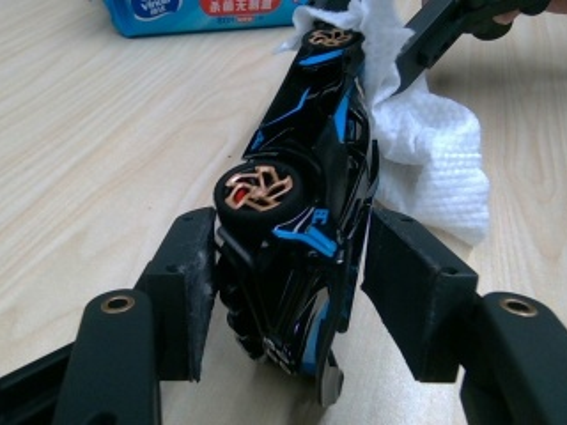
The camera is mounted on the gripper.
I need to know which of the surface at x=470, y=335 and the surface at x=284, y=114 is farther from the camera.
=> The surface at x=284, y=114.
How far apart, point to point, are the surface at x=364, y=381 and the surface at x=482, y=330? A rough figure will do.
=> Approx. 0.07 meters.
Check whether the distance from the camera to the surface at x=323, y=115 exceeds 0.15 meters.
=> No.
From the camera's point of view, is the surface at x=364, y=381 or the surface at x=482, y=330 farther away?
=> The surface at x=364, y=381.
For this image, determine the depth of the surface at x=103, y=69. A rough figure will do.
=> Approx. 0.25 meters.
